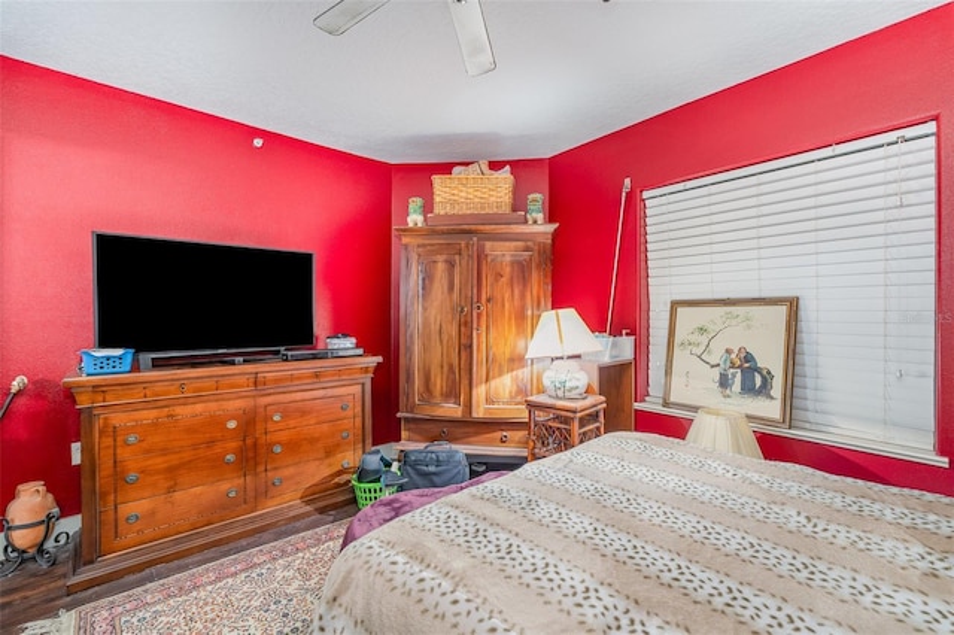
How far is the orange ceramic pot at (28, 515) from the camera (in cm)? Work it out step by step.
Edges: (31, 481), (31, 553)
Physical size ~ 34.6 cm
Size in the image = 553 - 481 = 72 px
Focal length ~ 440 px
Distance = focal length * physical size / size in the image = 440 * 34.6 / 72 = 211.4 cm
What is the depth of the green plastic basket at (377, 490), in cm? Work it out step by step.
Edges: (351, 482), (402, 482)
Physical size ~ 30.9 cm
Size in the image = 402 - 351 = 51 px
Distance = focal length * physical size / size in the image = 440 * 30.9 / 51 = 266.6 cm
